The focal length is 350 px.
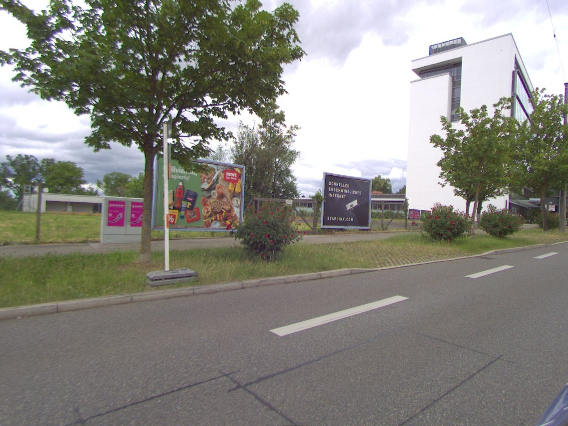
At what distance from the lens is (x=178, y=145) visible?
27.5 ft

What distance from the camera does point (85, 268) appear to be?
745 cm

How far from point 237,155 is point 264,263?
1292 inches

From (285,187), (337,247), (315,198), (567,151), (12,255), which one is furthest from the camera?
(285,187)

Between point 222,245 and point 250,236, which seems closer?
point 250,236

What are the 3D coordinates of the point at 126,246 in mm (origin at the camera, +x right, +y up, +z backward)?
(-4228, -867, -9616)

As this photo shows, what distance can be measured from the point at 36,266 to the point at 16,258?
0.75 m

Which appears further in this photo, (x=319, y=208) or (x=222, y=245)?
(x=319, y=208)

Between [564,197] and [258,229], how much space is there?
27056mm

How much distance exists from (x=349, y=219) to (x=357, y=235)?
2042mm

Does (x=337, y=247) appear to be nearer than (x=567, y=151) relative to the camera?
Yes

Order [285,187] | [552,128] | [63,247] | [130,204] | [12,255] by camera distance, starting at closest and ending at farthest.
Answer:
[12,255] < [63,247] < [552,128] < [130,204] < [285,187]

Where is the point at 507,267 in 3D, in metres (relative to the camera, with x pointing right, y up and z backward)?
(6.24, -1.45, -9.68)

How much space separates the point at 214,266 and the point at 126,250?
273 centimetres

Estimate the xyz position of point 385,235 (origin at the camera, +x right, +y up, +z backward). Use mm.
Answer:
(5216, -1131, -17984)

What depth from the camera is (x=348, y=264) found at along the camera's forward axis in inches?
372

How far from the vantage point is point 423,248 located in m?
13.1

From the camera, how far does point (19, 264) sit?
7104mm

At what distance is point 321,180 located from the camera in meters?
18.2

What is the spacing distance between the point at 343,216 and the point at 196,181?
331 inches

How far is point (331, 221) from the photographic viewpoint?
1859 cm

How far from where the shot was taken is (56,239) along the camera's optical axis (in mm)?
11689

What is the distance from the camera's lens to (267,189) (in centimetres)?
4157
